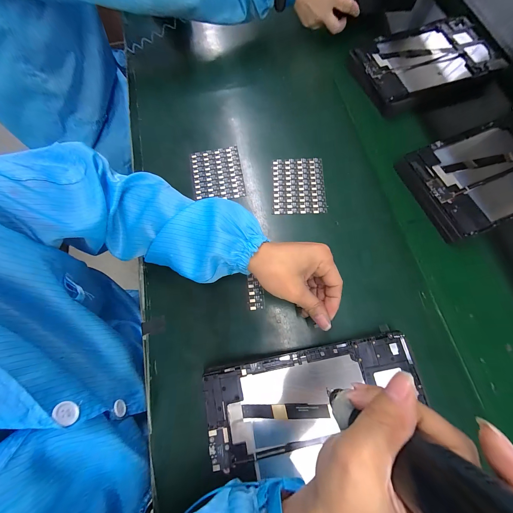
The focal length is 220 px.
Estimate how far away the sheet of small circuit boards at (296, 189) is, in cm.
34.7
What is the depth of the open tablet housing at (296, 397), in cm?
24.5
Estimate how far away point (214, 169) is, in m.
0.35
